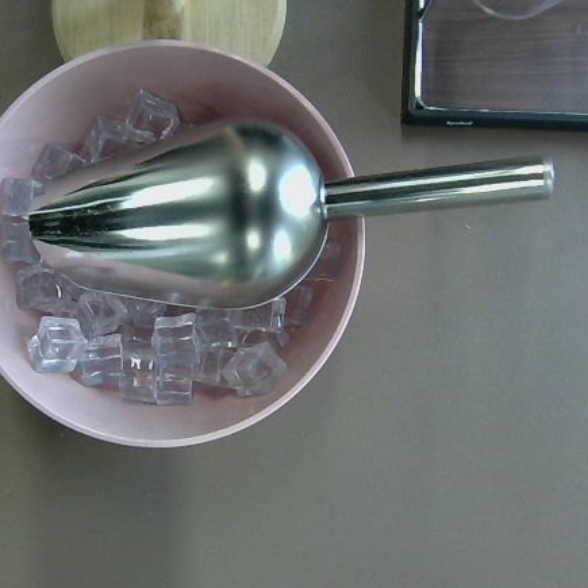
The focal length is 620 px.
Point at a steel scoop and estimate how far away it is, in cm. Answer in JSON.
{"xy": [215, 222], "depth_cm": 29.2}
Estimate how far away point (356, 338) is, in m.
0.40
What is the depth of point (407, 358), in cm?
39.2
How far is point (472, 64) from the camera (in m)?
0.40
